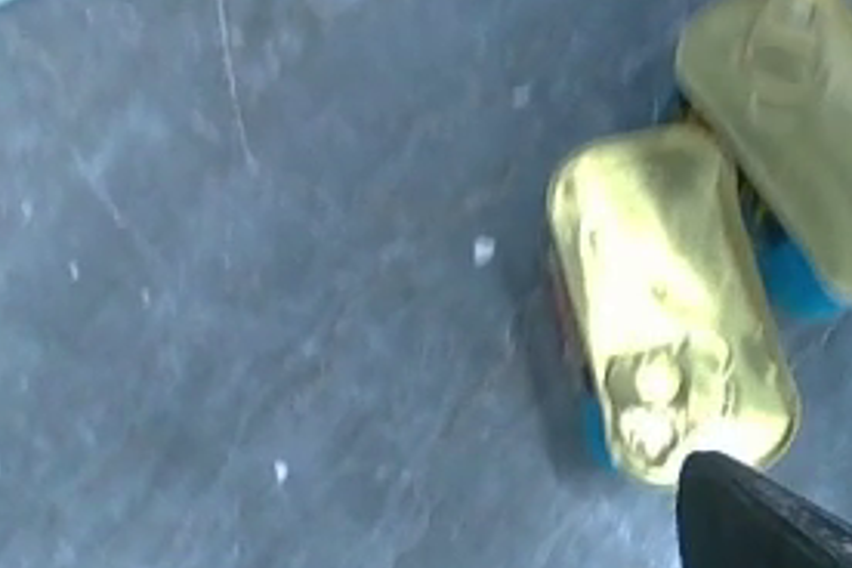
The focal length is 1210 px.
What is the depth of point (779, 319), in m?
0.39
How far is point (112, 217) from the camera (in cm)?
40.7
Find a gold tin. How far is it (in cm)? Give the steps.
Pixel: (686, 368)
Edge pixels: (579, 331), (757, 281)
Apparent size = √((757 - 579)² + (331 - 281)²) = 185 px
Physical size ≈ 5.3 cm
Distance from the camera = focal length · physical size / apparent size = 1210 · 5.3 / 185 = 34.7 cm
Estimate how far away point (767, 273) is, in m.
0.38
